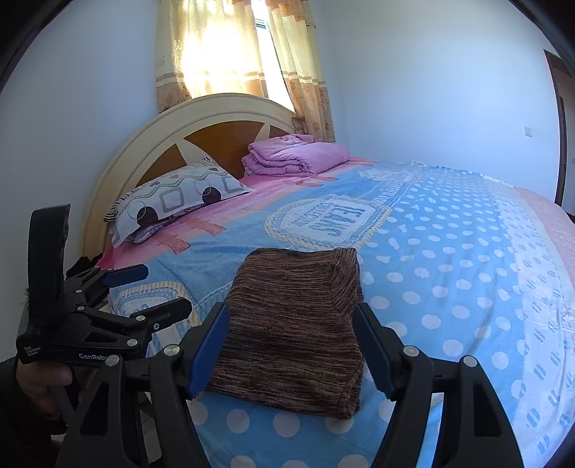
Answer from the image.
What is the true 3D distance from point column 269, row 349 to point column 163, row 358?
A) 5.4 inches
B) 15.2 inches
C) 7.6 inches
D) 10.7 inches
C
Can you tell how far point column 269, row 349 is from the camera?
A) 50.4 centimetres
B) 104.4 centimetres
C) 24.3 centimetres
C
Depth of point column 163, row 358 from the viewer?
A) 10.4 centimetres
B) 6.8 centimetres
B
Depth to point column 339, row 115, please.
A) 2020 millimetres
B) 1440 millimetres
A
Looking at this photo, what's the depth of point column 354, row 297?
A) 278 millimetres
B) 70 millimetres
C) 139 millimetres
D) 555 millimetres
A
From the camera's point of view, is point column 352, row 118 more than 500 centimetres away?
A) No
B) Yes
A
